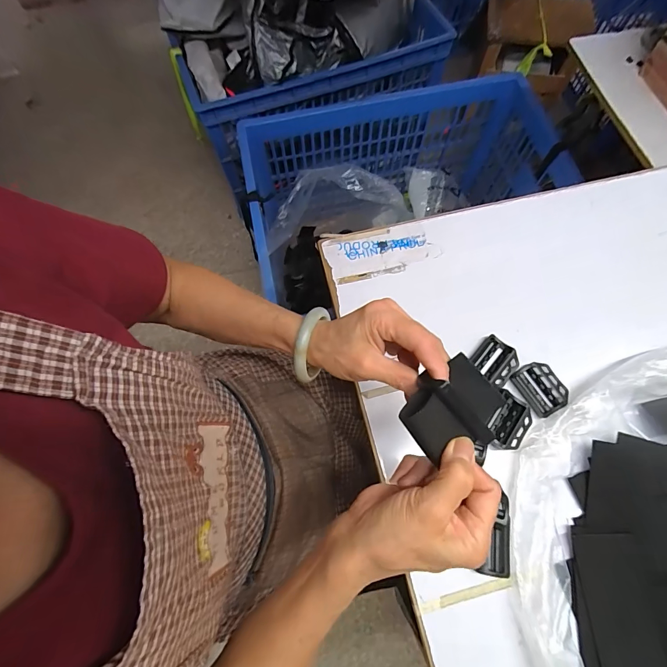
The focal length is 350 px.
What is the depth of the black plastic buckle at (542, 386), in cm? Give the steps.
Opposite edges: (523, 366), (558, 410)
Physical size ~ 6.8 cm
Size in the image = sqrt((558 - 523)**2 + (410 - 366)**2) = 56 px
Depth = focal length * physical size / size in the image = 350 * 6.8 / 56 = 42.5 cm
